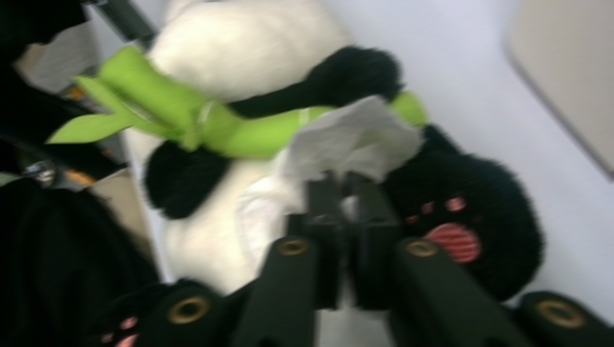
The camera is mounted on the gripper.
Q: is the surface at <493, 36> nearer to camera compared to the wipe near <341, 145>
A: no
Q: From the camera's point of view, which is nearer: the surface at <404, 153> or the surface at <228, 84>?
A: Closer: the surface at <404, 153>
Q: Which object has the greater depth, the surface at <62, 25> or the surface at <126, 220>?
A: That would be the surface at <62, 25>.
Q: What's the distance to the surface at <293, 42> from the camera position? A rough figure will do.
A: Roughly 15cm.
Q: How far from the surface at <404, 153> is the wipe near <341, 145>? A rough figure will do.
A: Just about 2cm.
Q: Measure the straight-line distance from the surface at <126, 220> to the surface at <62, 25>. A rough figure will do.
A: 115cm or so.
